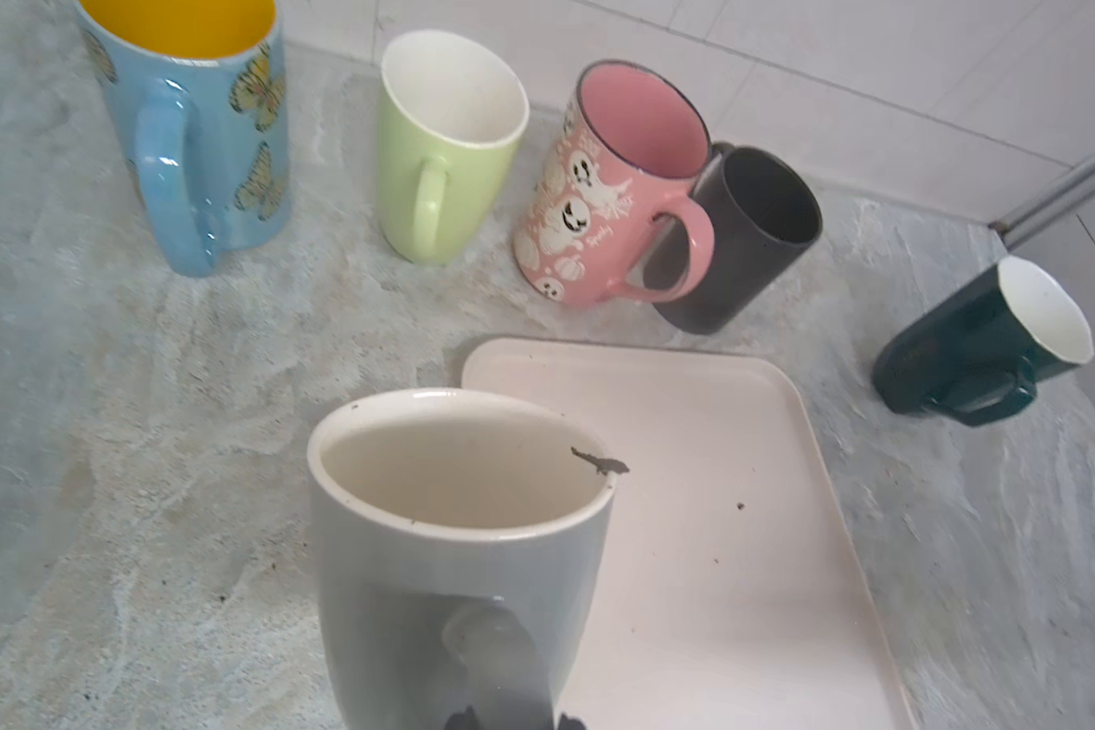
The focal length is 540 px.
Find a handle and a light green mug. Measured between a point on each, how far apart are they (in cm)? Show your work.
Handle: pixel (185, 241), depth ≈ 25.1 cm
Light green mug: pixel (452, 101), depth ≈ 32.4 cm
Difference in the image plane ≈ 15.6 cm
Depth difference = 32.4 - 25.1 = 7.3 cm
Distance = √(difference in the image plane² + depth difference²) = √(15.6² + 7.3²) = 17.2 cm
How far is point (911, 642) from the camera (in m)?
0.374
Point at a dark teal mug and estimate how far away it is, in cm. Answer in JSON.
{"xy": [965, 365], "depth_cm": 39.7}
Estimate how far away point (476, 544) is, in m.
0.102
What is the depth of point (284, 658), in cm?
25.5
